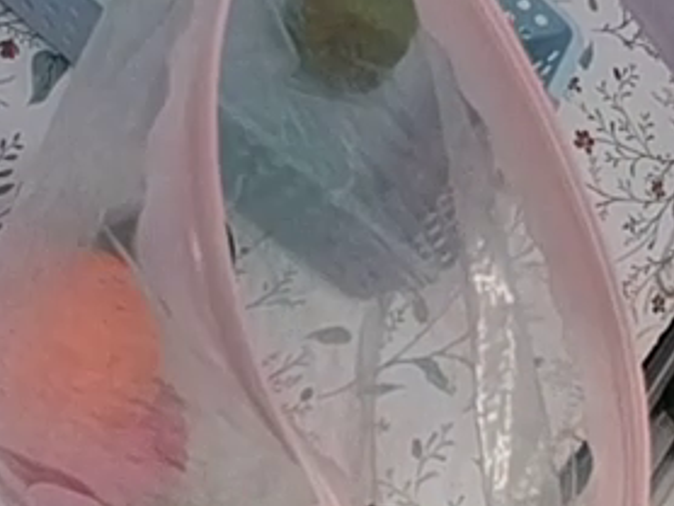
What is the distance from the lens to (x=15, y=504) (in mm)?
337

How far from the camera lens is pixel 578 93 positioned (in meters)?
0.58

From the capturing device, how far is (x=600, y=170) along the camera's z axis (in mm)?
569

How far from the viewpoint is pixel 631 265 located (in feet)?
1.83

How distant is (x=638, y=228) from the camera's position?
572mm

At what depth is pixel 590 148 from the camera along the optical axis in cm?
57.0

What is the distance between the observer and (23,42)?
40.5 centimetres
